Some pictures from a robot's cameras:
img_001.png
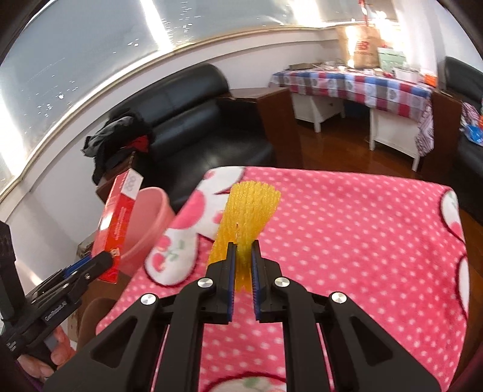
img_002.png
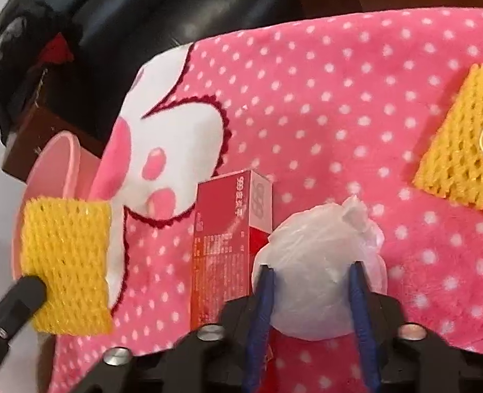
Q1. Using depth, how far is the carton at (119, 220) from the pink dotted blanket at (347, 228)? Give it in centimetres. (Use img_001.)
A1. about 29 cm

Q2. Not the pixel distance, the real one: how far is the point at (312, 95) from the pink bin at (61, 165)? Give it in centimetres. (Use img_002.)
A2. about 41 cm

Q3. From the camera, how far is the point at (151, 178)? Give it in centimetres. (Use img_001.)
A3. about 84 cm

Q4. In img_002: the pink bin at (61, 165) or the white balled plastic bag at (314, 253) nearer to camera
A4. the white balled plastic bag

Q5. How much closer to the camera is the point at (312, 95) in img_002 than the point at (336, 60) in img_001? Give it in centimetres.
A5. 99 cm

